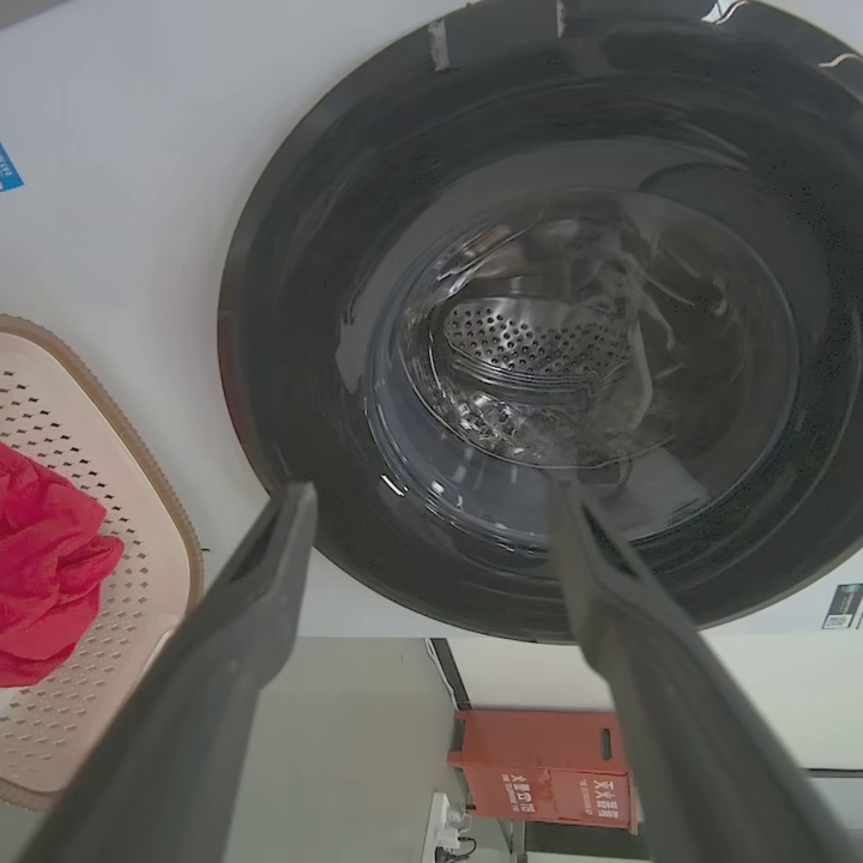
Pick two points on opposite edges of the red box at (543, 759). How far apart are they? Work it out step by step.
Actual size: about 29.6 cm
Edge pixels: (542, 821), (545, 711)
Apparent size = sqrt((545 - 542)^2 + (821 - 711)^2) = 110 px
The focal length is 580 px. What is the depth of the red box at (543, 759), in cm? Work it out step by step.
Distance = focal length * actual size / apparent size = 580 * 29.6 / 110 = 156.1 cm
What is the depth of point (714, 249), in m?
0.34
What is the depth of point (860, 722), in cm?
119.4
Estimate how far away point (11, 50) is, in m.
0.33
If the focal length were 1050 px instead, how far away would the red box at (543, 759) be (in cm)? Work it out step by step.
Distance = focal length * actual size / apparent size = 1050 * 29.6 / 110 = 282.5 cm
